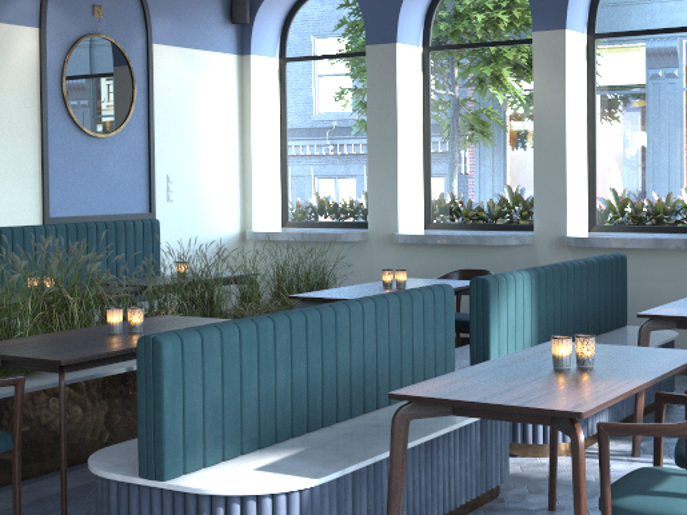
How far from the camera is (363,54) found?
11176mm

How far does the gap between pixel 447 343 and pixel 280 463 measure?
1715 millimetres

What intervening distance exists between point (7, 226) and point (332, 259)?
3.15 m

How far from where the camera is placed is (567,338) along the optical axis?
445 cm

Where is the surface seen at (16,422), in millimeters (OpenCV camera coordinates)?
(-1304, 656, 4758)

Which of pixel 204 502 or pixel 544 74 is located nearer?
pixel 204 502

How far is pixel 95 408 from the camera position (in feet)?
20.7

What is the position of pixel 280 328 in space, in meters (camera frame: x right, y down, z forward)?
(-0.24, 0.28, 4.64)

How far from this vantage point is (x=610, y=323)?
782cm

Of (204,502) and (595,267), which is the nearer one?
(204,502)

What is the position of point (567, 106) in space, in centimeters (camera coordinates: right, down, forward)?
(184, -124, 965)

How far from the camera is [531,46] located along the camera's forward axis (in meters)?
10.3

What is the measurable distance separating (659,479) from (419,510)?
1.20m

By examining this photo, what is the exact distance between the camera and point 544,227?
9793 millimetres

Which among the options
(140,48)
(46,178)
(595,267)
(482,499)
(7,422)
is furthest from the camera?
(140,48)

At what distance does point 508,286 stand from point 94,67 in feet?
15.4

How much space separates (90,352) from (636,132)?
612 cm

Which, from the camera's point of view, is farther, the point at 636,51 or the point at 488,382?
the point at 636,51

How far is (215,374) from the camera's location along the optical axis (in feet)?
14.1

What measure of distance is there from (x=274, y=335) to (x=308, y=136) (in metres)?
7.13

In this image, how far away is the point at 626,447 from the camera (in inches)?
255

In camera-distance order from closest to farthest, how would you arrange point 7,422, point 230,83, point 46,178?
point 7,422 → point 46,178 → point 230,83

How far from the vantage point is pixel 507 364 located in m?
4.59
